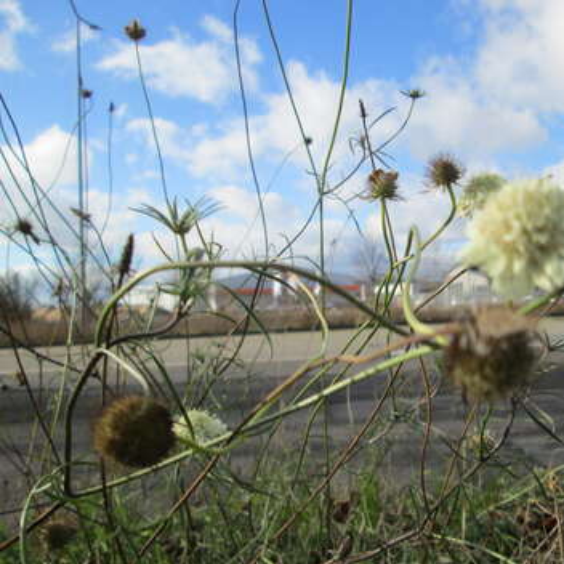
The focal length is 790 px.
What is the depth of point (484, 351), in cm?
18.5
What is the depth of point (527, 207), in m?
0.20
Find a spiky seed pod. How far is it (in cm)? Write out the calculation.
Location: (494, 354)
Opposite edges: (463, 396), (521, 316)
Size in the image = √((521 - 463)² + (396 - 316)²) = 99 px
Real size ≈ 2.3 cm
Depth = focal length × real size / size in the image = 790 × 2.3 / 99 = 18.4 cm
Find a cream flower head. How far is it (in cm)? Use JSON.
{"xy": [534, 237], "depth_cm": 19.8}
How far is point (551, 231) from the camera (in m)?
0.20
